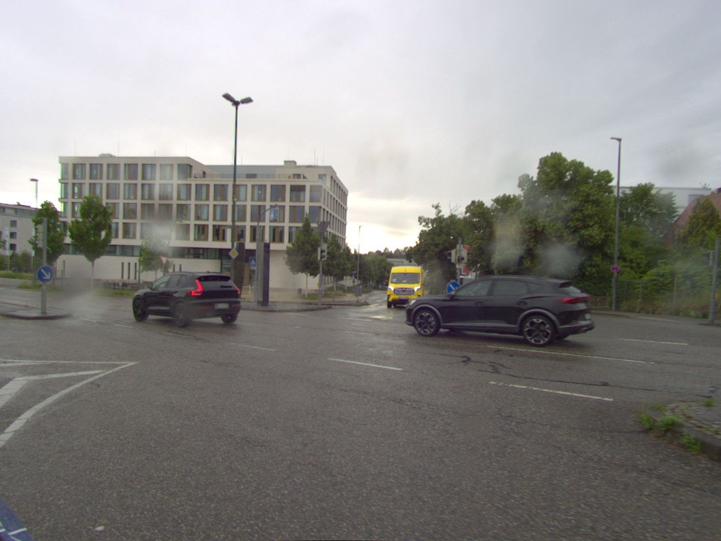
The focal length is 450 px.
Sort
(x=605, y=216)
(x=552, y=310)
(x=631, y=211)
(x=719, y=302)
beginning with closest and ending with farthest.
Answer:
(x=552, y=310) < (x=719, y=302) < (x=605, y=216) < (x=631, y=211)

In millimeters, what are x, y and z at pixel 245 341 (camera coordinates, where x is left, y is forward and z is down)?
(2754, 10575, 1647)

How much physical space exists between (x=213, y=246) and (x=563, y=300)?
69.9m

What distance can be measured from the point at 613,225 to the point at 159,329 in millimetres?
30591

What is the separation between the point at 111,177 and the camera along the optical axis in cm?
7532

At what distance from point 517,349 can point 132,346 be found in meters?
8.25

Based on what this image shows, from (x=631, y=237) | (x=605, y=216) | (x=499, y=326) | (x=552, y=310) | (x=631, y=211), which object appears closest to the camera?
(x=552, y=310)

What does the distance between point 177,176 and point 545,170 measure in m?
60.2

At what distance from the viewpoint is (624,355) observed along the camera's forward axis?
879cm

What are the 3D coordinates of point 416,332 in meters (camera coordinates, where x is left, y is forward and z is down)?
(-1.53, 12.53, 1.68)

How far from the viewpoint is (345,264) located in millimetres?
57554

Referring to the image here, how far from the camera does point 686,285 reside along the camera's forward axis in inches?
955

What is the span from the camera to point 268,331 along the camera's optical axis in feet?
42.0

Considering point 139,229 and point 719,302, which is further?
point 139,229

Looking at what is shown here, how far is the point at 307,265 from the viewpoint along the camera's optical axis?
133 feet

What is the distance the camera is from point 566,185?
114ft

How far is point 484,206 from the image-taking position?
5120 centimetres

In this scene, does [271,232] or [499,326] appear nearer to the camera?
[499,326]

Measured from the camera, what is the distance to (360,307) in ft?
87.0

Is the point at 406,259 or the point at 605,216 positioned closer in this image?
the point at 605,216

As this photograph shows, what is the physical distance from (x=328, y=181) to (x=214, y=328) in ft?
225

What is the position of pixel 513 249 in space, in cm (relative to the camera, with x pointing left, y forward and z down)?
(-1186, 3581, -160)

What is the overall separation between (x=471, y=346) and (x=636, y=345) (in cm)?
369
